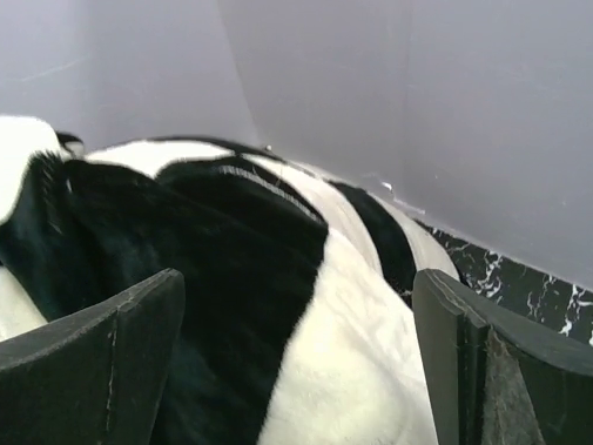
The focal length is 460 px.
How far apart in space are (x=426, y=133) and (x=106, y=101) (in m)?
0.53

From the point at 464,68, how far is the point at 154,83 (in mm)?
538

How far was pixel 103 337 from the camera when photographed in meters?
0.10

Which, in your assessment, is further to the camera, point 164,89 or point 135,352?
point 164,89

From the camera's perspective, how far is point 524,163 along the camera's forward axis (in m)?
0.60

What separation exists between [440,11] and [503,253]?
372mm

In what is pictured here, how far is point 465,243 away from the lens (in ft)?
2.40

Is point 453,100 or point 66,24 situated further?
point 66,24

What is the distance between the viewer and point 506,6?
508 millimetres

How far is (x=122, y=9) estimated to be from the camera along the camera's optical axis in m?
0.76

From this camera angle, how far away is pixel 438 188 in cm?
73.9

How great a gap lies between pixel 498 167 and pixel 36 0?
695mm

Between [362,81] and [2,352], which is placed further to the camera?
[362,81]

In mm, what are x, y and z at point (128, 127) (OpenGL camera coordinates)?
(-299, 170, -842)

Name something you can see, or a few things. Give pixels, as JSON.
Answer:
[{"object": "pillowcase", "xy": [242, 257]}]

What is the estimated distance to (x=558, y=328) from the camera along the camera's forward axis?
595 millimetres

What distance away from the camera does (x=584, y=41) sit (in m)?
0.47

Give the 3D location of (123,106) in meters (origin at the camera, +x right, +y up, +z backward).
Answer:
(-0.300, 0.202, -0.822)
